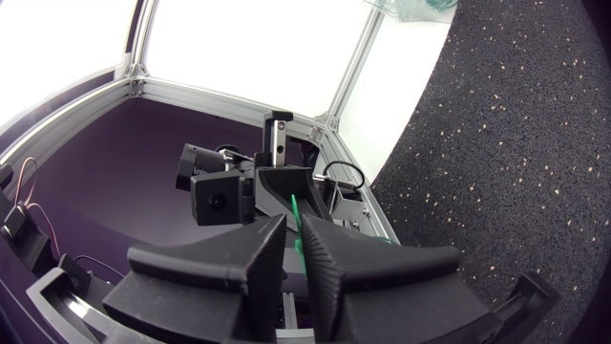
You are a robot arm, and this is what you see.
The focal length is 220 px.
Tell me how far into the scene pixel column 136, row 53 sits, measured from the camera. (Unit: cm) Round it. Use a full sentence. The estimated depth of pixel column 136, row 53 from the camera is 53 centimetres.
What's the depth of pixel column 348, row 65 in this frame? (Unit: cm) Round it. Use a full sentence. Looking through the camera, pixel column 348, row 65 is about 68 centimetres away.
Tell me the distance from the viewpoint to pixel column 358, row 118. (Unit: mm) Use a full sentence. Measured from the camera, pixel column 358, row 118 is 619 millimetres away.
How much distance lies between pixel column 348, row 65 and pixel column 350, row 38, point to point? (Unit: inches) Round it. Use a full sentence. The estimated distance from pixel column 350, row 38 to pixel column 348, row 65 is 4 inches.
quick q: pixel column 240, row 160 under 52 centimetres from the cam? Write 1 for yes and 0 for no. 1
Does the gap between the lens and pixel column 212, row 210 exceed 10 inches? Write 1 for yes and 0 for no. 0
